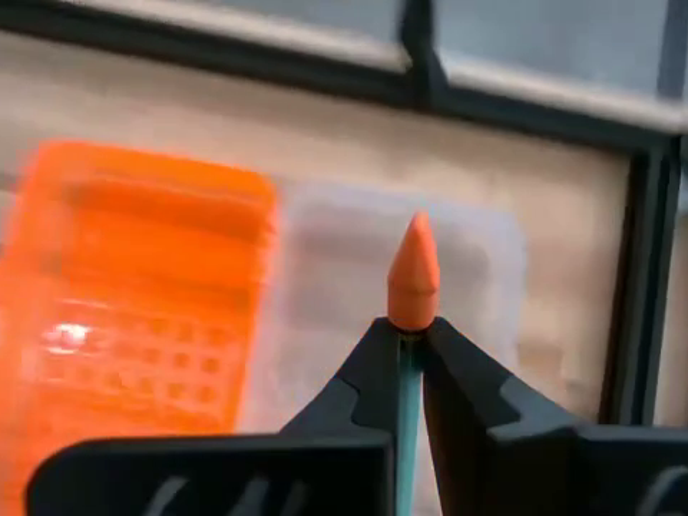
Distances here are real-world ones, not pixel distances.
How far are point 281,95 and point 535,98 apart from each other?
0.157m

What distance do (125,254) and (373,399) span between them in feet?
0.808

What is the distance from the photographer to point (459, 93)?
282mm

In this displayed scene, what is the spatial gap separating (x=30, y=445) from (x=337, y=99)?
263 mm

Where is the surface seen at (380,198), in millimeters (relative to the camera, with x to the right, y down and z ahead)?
(22, -36, 278)

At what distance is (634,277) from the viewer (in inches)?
10.38

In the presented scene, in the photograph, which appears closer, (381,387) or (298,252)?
(381,387)

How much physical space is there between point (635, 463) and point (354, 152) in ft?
0.855

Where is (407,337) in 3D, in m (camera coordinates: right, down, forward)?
(0.013, 0.016, 0.093)

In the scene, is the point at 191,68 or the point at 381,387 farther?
the point at 191,68

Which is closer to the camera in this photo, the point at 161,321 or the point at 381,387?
the point at 381,387

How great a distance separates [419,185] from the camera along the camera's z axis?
0.279 m

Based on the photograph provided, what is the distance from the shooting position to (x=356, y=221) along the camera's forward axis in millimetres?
277

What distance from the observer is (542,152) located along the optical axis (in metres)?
0.281

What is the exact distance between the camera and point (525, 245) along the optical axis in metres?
0.275

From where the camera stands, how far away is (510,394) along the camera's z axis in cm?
6.7

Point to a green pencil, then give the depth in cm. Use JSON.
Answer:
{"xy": [412, 287], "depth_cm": 9.2}

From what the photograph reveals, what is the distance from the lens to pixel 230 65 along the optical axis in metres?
0.283
